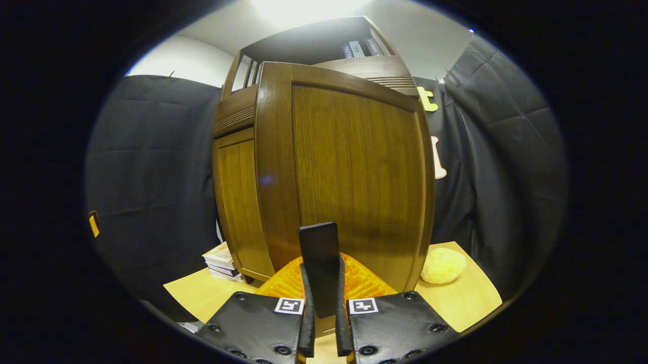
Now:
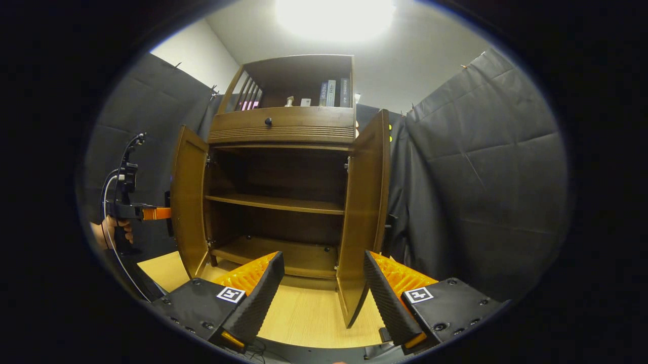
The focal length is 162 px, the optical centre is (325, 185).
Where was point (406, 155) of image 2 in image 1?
[458, 123]
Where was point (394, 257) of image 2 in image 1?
[460, 245]
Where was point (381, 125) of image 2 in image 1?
moved
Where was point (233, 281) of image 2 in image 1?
on the gripper
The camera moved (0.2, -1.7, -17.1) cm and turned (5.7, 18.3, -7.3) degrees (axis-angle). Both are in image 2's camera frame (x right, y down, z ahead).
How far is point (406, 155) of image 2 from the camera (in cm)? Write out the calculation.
Same point in image 1: (458, 123)
Lens distortion: too large to triangulate
Depth by eye: about 122.6 cm
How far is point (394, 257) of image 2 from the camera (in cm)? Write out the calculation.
Same point in image 1: (460, 245)
Lens distortion: too large to triangulate
Depth by eye: about 111.7 cm
